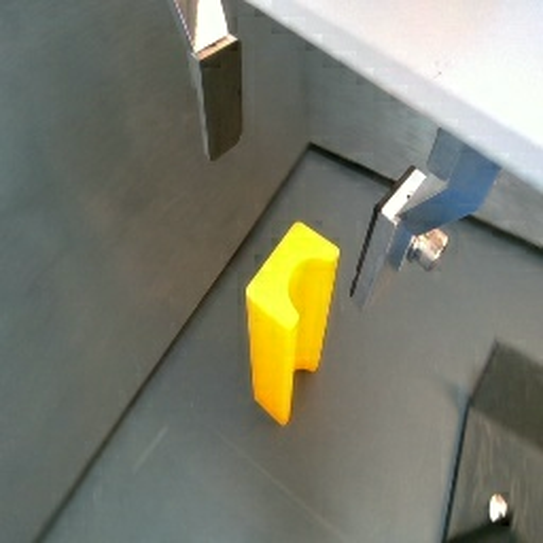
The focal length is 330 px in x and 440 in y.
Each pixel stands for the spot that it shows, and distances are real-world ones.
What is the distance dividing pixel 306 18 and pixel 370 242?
64 millimetres

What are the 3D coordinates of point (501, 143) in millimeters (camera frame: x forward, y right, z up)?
(61, 44, 18)

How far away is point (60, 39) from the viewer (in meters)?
0.224

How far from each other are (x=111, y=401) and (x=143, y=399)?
0.024m

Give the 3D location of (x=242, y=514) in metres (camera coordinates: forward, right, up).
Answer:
(0.210, -0.014, -0.115)

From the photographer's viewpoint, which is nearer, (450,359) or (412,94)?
(412,94)

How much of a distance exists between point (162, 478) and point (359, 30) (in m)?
0.225

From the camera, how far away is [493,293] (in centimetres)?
28.7

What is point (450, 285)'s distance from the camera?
0.958 ft

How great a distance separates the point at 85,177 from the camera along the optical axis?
22.9cm

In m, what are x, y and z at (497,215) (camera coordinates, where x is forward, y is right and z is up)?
(0.309, 0.218, 0.041)

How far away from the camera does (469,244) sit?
31.3 cm

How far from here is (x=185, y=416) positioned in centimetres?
24.1

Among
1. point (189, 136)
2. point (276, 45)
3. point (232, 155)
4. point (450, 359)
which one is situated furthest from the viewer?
point (276, 45)

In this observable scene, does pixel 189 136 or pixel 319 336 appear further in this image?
pixel 189 136

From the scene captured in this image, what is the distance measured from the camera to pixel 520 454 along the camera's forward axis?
21.8 cm

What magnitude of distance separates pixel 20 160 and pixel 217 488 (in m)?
0.201

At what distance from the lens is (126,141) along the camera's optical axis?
248 mm

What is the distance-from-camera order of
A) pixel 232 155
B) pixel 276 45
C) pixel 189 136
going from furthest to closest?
pixel 276 45, pixel 232 155, pixel 189 136

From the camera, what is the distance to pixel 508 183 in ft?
0.998

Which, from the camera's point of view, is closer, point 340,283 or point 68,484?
point 68,484

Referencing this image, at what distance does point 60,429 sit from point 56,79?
0.568ft

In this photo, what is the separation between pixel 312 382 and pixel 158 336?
0.396ft
